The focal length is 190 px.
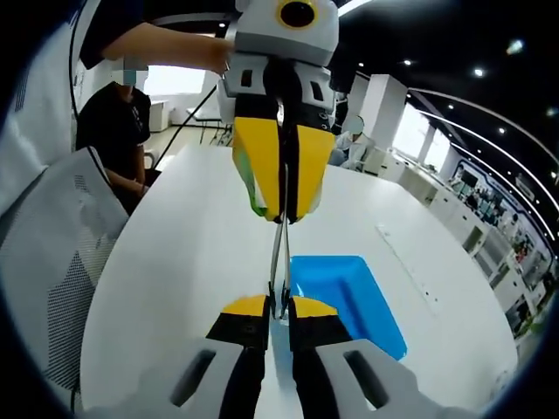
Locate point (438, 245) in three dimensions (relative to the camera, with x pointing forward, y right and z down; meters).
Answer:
(0.481, 0.571, 0.114)

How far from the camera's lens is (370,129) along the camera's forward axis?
11.367 ft

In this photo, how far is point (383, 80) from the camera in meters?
2.84

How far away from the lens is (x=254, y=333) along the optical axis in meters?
0.07

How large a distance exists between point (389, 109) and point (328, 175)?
13.136 ft

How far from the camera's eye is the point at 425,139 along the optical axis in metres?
3.98

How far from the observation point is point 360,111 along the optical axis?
3826 mm

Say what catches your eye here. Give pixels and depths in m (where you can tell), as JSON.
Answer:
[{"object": "container", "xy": [345, 298], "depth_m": 0.253}, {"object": "tweezers", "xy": [279, 233]}]

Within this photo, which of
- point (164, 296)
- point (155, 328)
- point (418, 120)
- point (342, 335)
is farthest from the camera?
point (418, 120)

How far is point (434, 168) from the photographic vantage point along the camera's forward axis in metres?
3.94

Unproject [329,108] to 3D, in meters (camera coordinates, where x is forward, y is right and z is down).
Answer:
(0.100, 0.031, -0.066)

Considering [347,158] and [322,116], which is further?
[347,158]

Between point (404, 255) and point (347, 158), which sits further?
point (347, 158)

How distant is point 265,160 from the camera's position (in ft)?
0.26

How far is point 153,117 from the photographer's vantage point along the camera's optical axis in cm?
287.1

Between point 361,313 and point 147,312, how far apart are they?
0.29 meters

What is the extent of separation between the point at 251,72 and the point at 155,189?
380mm

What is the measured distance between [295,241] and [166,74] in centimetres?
495.9
